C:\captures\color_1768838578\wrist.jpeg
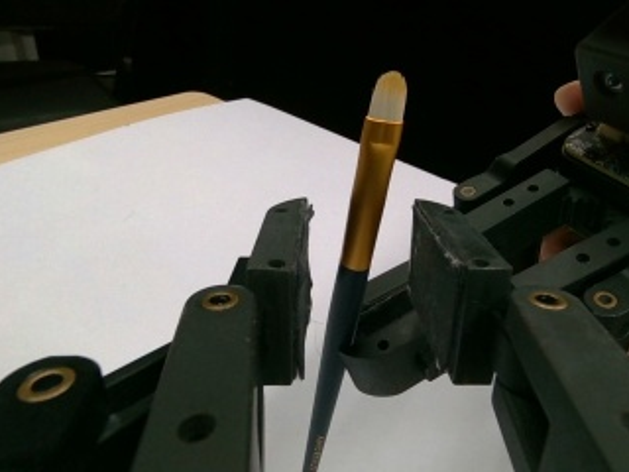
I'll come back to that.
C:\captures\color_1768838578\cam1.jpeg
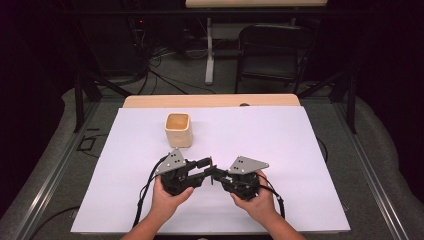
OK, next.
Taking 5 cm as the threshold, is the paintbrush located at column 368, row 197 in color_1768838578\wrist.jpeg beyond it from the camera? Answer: yep
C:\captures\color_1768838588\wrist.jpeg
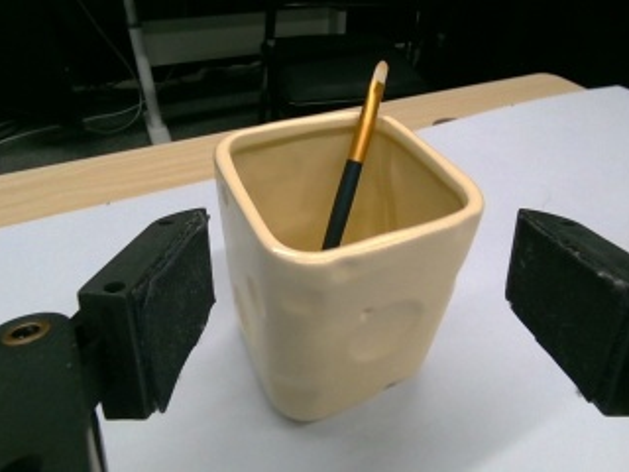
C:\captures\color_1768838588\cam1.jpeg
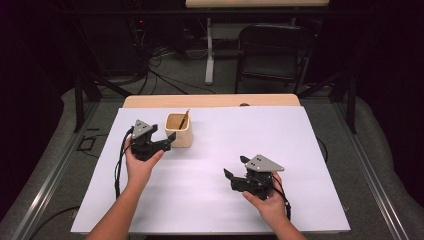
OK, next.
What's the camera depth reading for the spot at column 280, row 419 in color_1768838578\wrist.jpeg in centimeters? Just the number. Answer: 23.0
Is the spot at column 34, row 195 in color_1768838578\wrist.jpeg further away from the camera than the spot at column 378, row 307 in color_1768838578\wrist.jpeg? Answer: yep
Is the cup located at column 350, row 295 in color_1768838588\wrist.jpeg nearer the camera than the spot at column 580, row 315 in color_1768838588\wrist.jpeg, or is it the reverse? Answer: spot at column 580, row 315 in color_1768838588\wrist.jpeg
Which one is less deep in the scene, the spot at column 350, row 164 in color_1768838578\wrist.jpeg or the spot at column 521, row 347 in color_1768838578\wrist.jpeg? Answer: spot at column 521, row 347 in color_1768838578\wrist.jpeg
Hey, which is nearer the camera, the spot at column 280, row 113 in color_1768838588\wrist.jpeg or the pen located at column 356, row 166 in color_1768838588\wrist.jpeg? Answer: pen located at column 356, row 166 in color_1768838588\wrist.jpeg
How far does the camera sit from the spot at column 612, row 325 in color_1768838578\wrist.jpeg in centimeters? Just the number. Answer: 10.3
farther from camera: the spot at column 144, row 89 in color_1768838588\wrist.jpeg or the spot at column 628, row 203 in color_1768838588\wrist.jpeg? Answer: spot at column 144, row 89 in color_1768838588\wrist.jpeg
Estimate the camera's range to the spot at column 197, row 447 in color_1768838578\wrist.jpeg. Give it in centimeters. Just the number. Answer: 4.6
